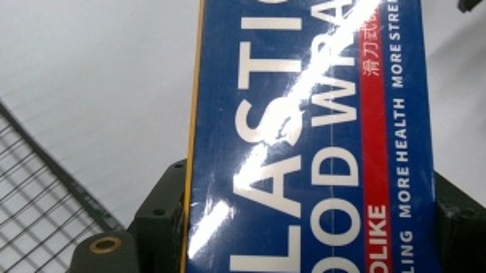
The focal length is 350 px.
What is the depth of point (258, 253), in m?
0.07
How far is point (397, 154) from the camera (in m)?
0.08
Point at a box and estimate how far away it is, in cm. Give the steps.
Position in the image: (306, 184)
Opposite edges: (187, 177), (434, 177)
Apparent size = 434 - 187 = 247 px
Actual size ≈ 5.7 cm
Depth = focal length · actual size / apparent size = 350 · 5.7 / 247 = 8.1 cm
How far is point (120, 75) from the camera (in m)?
0.26
